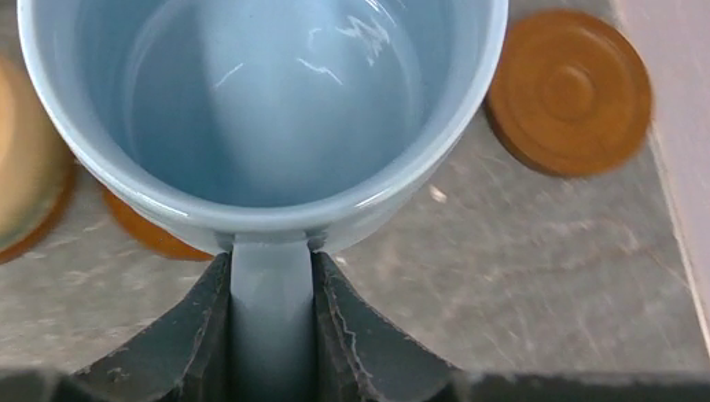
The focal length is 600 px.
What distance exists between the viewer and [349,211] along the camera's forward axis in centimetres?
10.6

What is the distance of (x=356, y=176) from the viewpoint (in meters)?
0.154

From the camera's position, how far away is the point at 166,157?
151 mm

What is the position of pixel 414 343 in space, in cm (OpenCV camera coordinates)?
(0.8, 2.1, 9.0)

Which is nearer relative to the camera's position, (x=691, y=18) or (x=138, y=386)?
(x=138, y=386)

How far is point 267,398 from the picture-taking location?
0.111 meters

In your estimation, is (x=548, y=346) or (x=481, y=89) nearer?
(x=481, y=89)

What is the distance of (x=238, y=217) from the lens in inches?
4.04

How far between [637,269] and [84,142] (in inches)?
14.24

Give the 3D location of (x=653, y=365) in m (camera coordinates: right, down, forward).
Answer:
(0.173, 0.097, 0.373)

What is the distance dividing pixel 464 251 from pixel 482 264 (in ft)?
0.042

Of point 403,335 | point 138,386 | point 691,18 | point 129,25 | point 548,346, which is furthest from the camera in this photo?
point 691,18

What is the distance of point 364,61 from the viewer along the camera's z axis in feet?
0.524

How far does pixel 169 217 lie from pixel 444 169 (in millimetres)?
277

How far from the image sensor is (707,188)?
0.429m

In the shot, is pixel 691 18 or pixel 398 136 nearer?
pixel 398 136

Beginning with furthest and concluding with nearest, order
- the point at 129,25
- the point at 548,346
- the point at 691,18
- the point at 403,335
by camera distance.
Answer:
the point at 691,18 → the point at 548,346 → the point at 129,25 → the point at 403,335

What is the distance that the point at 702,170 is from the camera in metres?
0.432

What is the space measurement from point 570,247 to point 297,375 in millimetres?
299

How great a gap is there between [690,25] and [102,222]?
40.1 cm

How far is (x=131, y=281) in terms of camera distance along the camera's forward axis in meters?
0.309

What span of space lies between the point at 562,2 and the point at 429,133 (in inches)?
13.61

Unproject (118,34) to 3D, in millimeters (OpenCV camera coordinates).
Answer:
(-58, -41, 139)
